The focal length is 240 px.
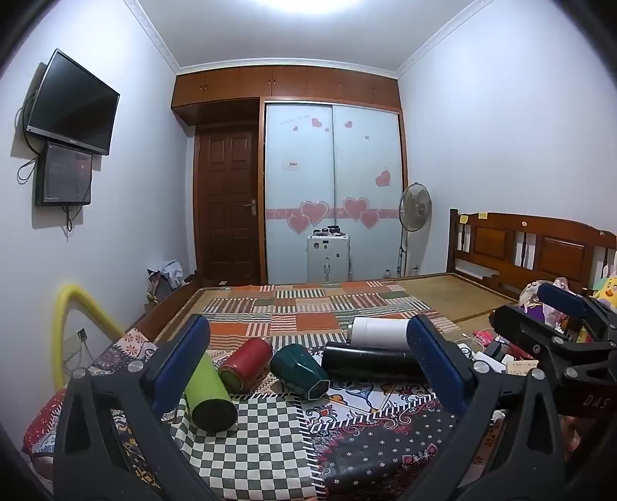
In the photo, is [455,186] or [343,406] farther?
[455,186]

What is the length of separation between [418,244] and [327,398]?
223.0 cm

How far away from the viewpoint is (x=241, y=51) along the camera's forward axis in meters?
1.74

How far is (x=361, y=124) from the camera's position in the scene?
225.4 centimetres

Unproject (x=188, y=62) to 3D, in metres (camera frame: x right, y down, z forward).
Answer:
(-1.319, -2.027, 1.735)

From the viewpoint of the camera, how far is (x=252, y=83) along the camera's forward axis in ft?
6.60

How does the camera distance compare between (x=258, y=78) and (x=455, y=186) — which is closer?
(x=455, y=186)

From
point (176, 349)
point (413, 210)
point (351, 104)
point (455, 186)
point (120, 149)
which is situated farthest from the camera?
point (351, 104)

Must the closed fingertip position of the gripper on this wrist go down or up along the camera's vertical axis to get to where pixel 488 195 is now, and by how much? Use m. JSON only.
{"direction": "up", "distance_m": 0.397}

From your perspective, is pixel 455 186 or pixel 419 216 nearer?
pixel 455 186

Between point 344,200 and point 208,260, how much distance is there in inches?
72.38

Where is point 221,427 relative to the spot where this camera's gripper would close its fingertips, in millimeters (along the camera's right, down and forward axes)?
(-120, 214, 111)

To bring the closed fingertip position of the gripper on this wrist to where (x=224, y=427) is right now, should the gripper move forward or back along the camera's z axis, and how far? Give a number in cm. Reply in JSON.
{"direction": "forward", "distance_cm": 11.3}

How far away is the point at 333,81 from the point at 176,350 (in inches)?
109.40

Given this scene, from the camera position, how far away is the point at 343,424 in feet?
0.87

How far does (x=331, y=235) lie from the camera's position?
6.793 feet

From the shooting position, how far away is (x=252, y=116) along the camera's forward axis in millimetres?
2530

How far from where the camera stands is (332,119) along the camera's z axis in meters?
2.22

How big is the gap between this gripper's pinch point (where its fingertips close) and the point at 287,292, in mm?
1311

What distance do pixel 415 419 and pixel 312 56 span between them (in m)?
2.87

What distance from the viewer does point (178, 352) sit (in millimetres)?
81

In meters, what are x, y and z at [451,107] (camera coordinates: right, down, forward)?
(1.189, -1.176, 1.457)

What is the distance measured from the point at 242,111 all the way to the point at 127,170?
1.55 metres

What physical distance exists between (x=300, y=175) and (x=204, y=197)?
1.32 meters

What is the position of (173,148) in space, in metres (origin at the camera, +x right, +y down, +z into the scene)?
(-1.527, -1.118, 2.194)

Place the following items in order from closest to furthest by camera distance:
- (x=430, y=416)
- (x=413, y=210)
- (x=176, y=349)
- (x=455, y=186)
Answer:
(x=176, y=349)
(x=430, y=416)
(x=455, y=186)
(x=413, y=210)

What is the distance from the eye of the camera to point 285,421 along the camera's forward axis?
0.27 meters
